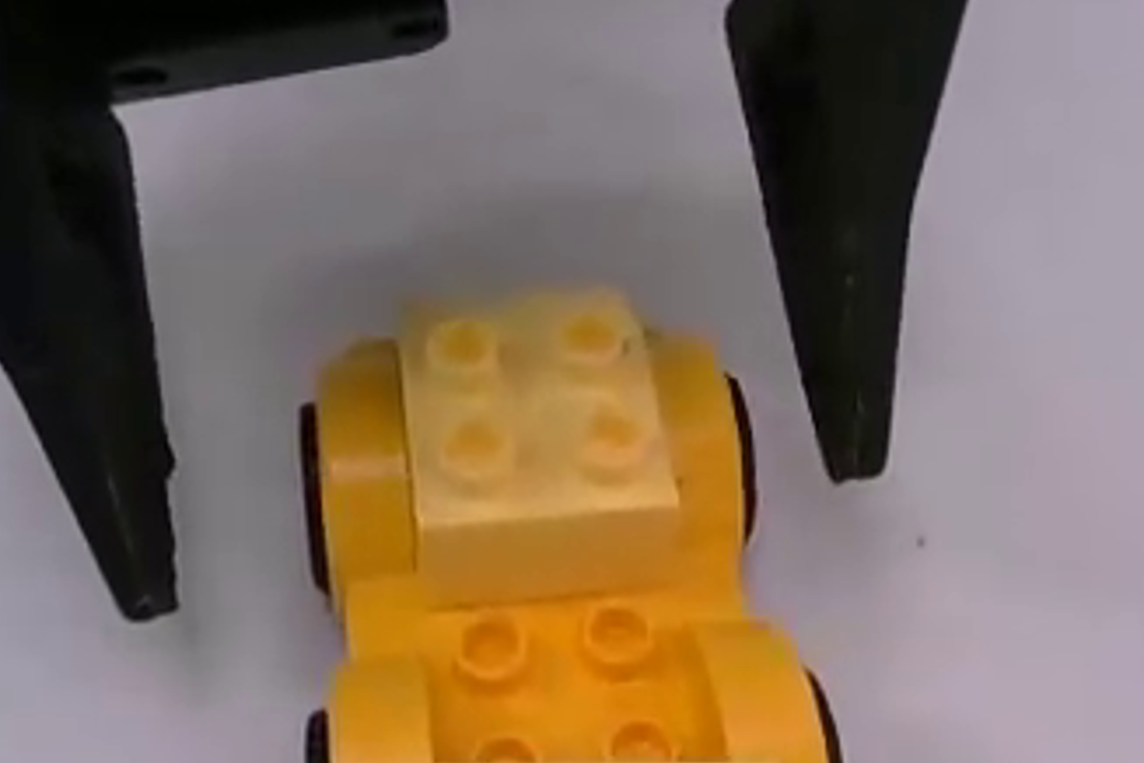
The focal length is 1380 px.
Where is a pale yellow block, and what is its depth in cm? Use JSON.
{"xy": [533, 407], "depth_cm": 16.8}
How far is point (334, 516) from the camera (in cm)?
17.5
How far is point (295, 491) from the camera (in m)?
0.209
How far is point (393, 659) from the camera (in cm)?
16.5
